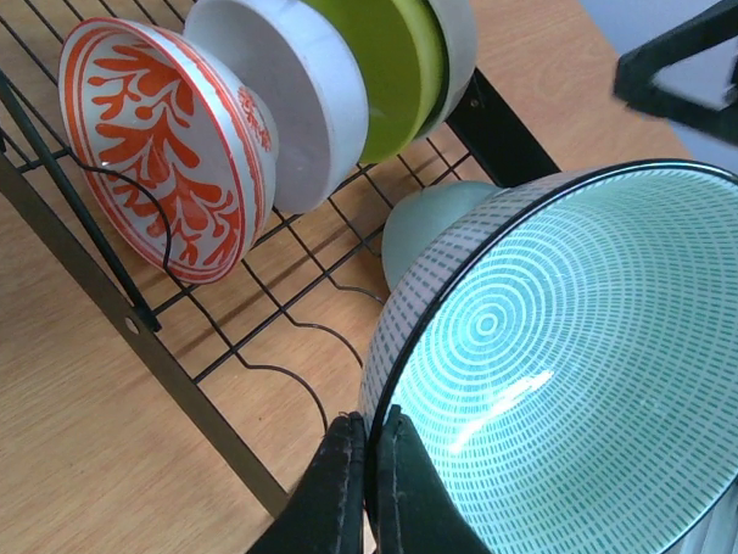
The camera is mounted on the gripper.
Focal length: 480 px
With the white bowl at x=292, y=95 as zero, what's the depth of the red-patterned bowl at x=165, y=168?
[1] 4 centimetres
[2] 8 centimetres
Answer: [1] 4 centimetres
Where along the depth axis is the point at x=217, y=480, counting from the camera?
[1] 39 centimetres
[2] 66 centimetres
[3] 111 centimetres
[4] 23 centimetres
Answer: [4] 23 centimetres
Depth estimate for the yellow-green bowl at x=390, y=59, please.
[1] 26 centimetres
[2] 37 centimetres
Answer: [1] 26 centimetres
